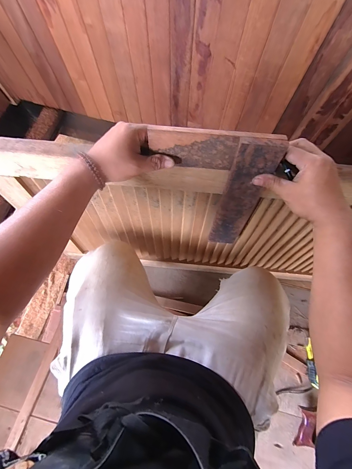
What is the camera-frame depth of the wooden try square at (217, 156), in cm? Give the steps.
Opposite edges: (148, 145), (288, 145)
Physical size parallel to the image plane ≈ 27.3 cm
Size in pixels = 288 - 148 = 140 px
Focal length ≈ 230 px
Depth = focal length · physical size / size in pixels = 230 · 27.3 / 140 = 44.9 cm
